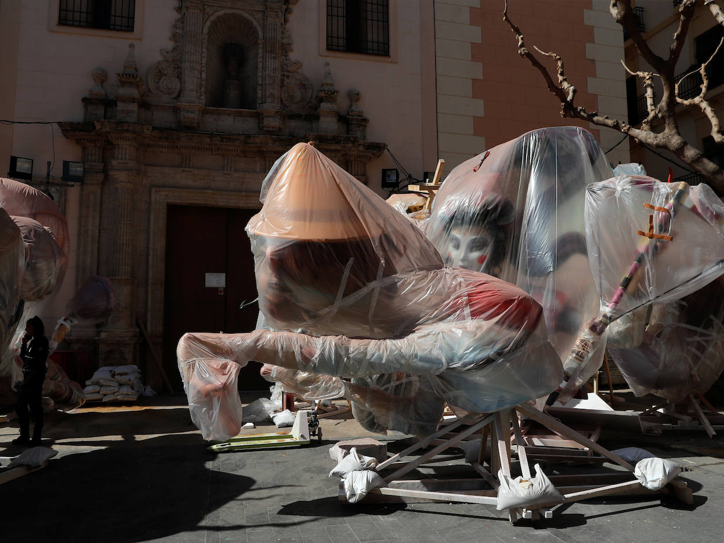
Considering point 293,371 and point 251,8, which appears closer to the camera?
point 293,371

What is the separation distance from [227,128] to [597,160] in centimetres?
714

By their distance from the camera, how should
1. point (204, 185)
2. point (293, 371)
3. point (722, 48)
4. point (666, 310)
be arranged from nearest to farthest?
point (293, 371)
point (666, 310)
point (204, 185)
point (722, 48)

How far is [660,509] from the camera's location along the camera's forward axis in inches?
158

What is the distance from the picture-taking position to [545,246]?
4.67 meters

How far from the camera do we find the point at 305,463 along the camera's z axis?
5.31m

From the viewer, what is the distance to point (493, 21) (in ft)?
38.7

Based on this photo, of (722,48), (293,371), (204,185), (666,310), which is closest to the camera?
(293,371)

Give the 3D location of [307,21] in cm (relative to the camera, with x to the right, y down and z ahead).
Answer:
(-106, -487, 1076)

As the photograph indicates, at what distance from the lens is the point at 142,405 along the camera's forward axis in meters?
8.52

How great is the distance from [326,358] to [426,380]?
95cm

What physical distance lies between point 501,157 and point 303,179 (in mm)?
2013

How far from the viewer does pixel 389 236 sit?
12.8 feet

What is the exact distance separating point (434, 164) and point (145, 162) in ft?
17.8

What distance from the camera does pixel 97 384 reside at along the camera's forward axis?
337 inches

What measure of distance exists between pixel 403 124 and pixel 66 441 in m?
7.98

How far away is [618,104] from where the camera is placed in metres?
12.5

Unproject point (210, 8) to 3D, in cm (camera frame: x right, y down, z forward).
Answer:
(-283, -490, 1024)

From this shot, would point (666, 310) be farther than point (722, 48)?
No

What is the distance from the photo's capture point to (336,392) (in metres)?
4.63

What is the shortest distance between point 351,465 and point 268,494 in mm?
694

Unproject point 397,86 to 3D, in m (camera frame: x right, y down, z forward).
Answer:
(0.70, -3.68, 11.08)

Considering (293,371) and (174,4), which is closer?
(293,371)
